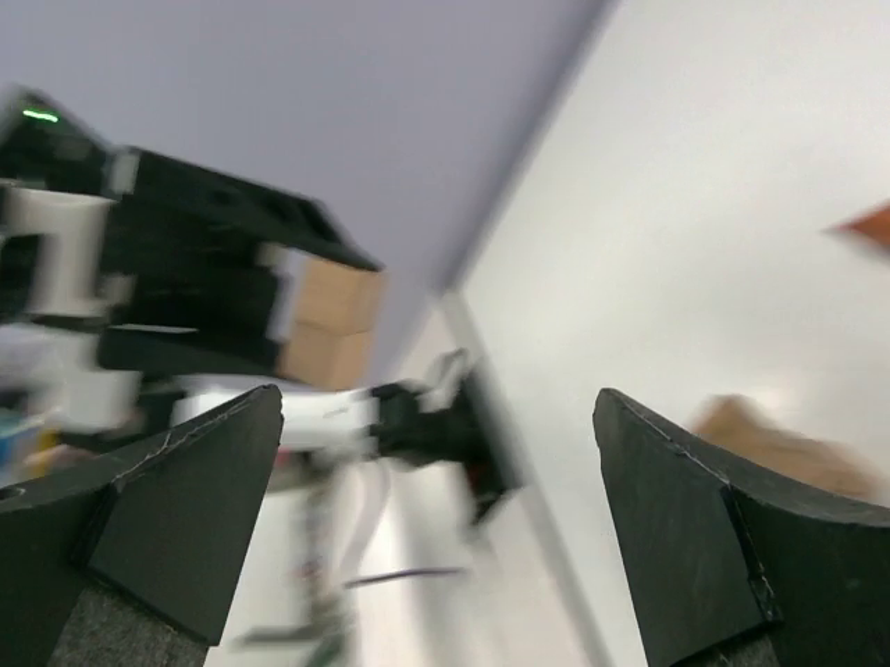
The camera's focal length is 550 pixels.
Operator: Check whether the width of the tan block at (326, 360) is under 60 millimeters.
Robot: Yes.
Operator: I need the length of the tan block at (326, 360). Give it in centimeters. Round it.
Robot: 4 centimeters.
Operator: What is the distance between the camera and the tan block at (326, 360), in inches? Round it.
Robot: 10 inches.
